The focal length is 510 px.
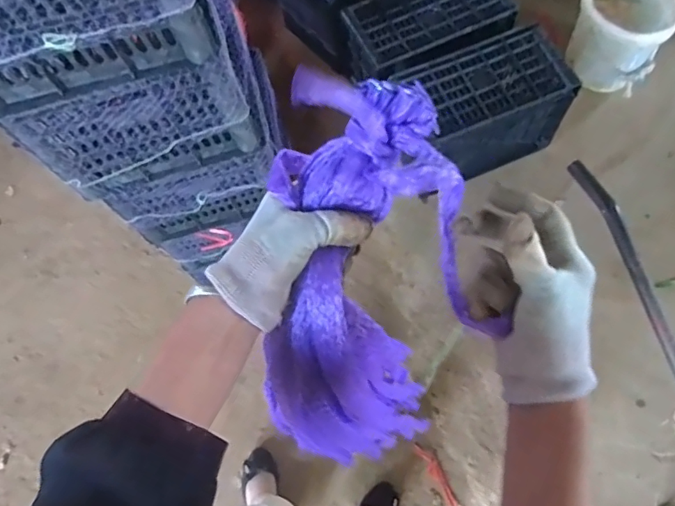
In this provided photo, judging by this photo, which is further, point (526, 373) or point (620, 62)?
point (620, 62)

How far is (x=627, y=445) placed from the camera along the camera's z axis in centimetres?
123.9

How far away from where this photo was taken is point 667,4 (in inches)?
53.52

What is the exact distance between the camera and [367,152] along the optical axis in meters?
0.34

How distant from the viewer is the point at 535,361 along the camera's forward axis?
1.043 feet

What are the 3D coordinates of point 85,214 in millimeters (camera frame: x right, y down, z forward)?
(-755, -117, 1606)

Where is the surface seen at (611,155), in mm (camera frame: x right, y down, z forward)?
(817, -291, 1468)

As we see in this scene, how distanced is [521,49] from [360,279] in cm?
76.0

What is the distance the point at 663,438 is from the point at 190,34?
135.6cm

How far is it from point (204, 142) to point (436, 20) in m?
0.84

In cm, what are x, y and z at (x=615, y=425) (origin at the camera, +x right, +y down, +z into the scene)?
(72.7, 45.1, 128.9)

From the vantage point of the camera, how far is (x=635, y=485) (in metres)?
1.19

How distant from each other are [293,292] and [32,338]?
143.6cm

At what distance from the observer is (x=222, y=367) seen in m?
0.37

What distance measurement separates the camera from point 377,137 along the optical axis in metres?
0.34

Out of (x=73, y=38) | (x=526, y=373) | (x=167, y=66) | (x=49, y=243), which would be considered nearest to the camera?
(x=526, y=373)

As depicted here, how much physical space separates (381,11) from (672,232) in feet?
3.42

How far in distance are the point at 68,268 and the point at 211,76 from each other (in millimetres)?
1116

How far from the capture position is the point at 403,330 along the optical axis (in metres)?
1.43

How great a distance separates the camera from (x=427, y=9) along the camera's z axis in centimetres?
136.7

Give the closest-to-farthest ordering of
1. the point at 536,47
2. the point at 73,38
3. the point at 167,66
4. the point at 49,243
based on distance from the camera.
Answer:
the point at 73,38
the point at 167,66
the point at 536,47
the point at 49,243

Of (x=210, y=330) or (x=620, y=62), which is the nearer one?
(x=210, y=330)

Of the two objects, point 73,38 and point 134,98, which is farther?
point 134,98
